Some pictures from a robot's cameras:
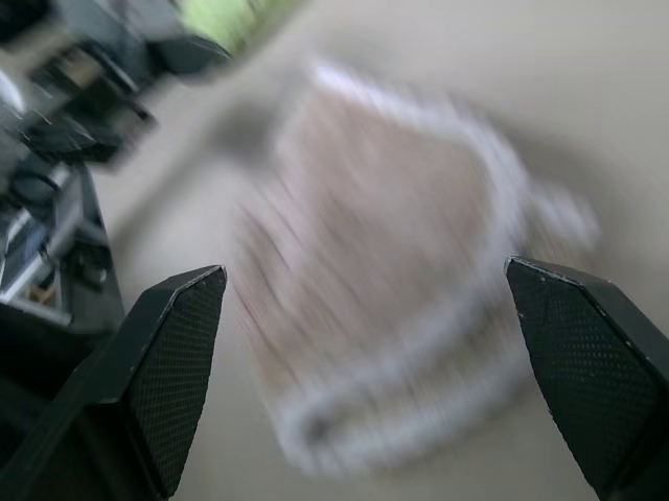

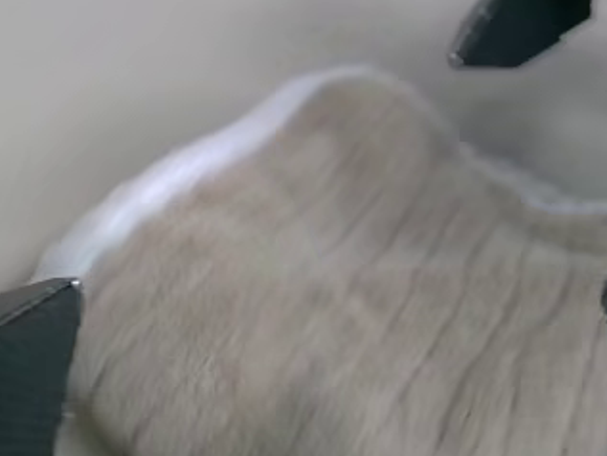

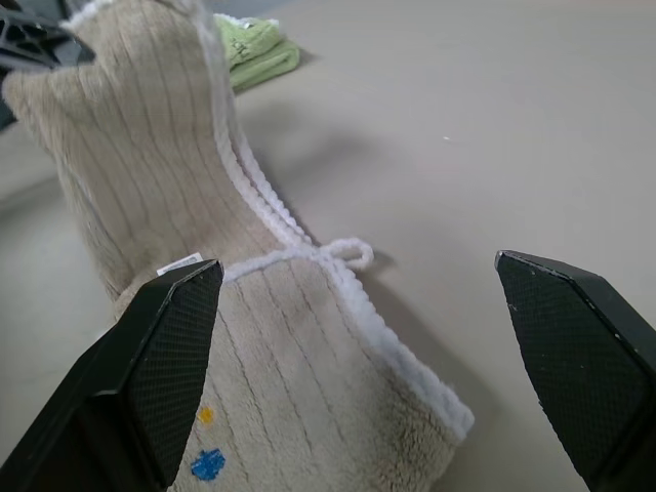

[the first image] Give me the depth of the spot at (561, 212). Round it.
0.14 metres
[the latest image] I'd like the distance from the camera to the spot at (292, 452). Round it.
0.14 metres
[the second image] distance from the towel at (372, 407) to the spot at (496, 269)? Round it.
0.08 metres
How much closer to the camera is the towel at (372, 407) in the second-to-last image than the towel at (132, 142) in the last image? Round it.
0.05 metres
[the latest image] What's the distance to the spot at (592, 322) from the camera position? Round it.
0.07 metres
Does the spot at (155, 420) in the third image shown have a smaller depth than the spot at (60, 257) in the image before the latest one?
yes
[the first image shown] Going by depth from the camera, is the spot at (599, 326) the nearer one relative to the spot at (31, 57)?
yes
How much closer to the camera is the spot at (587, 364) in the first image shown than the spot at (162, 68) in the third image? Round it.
0.15 metres
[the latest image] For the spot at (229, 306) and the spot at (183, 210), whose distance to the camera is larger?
the spot at (183, 210)
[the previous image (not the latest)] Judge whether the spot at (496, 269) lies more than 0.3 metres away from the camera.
no
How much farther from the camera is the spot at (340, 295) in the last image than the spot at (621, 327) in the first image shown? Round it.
0.11 metres
